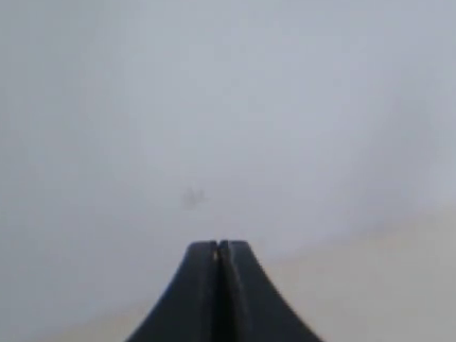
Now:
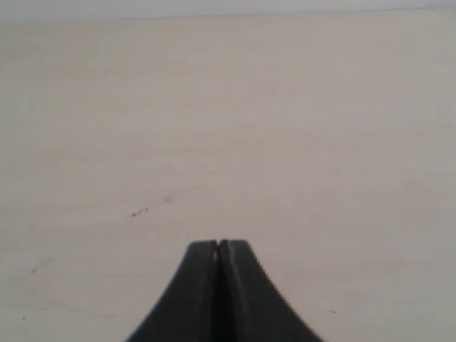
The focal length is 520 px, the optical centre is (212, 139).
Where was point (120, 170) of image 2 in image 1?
out of view
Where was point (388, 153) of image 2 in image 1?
out of view
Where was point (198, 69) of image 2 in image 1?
out of view
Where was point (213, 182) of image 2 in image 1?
out of view
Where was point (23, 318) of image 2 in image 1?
out of view
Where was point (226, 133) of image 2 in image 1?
out of view
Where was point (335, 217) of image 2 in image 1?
out of view
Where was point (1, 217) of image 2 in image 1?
out of view
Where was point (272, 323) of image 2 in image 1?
on the gripper
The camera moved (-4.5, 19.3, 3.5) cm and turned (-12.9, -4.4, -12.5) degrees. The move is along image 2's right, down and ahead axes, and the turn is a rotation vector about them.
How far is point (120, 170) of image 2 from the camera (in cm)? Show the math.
In image 1: out of view, so can't triangulate
Depth ≈ 41.6 cm
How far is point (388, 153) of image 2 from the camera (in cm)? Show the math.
In image 1: out of view, so can't triangulate
Depth ≈ 43.3 cm
